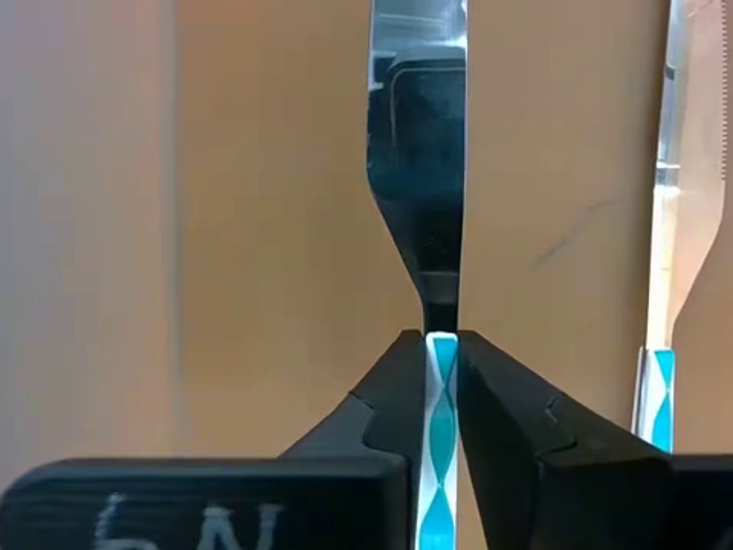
Input: Less than 20 centimeters from the camera: is that where point (289, 436) is? True or false?
Output: True
Input: From where this photo was taken, how far away is point (553, 324)? Answer in cm. Leave out the unit.
Output: 13.3
Input: Roughly how far is point (553, 324) from point (29, 220) in the actual scene? Answer in cm. Leave out the unit.
Output: 15.1
Input: How far from the camera would you say point (95, 43) is? Answer in cm. Leave out the unit.
Output: 13.7
